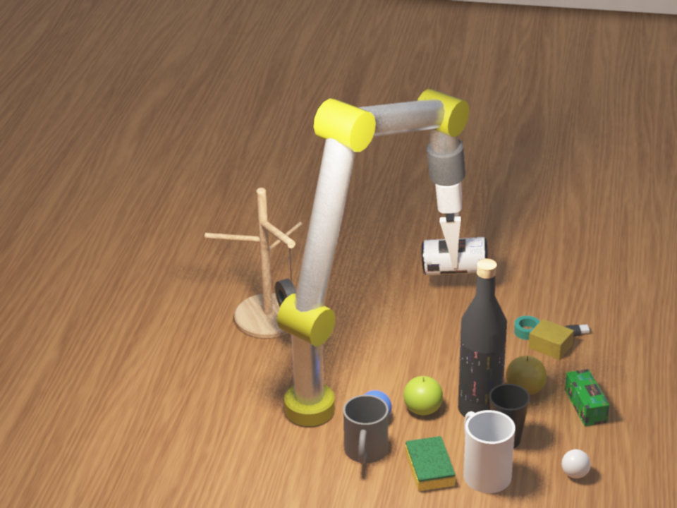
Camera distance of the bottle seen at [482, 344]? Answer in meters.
2.30
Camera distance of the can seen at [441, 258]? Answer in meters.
2.62
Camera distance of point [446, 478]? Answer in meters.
2.25
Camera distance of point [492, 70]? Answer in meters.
3.45
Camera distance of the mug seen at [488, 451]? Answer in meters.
2.20
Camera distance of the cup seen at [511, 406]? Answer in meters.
2.34
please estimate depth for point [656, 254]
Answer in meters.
2.79
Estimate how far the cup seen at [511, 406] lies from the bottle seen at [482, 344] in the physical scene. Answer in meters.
0.13
